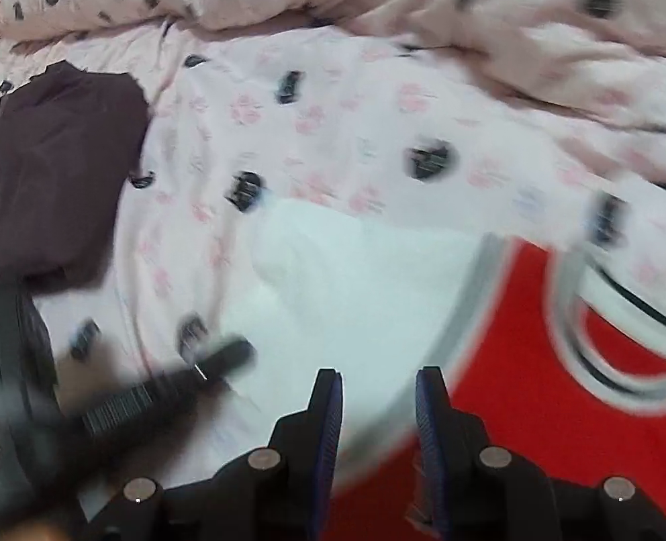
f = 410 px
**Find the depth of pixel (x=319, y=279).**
approx. 262mm

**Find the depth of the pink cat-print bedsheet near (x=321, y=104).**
approx. 318mm

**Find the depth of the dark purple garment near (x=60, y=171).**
approx. 266mm

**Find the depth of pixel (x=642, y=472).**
approx. 167mm

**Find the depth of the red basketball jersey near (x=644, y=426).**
approx. 176mm

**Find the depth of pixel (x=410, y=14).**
approx. 316mm

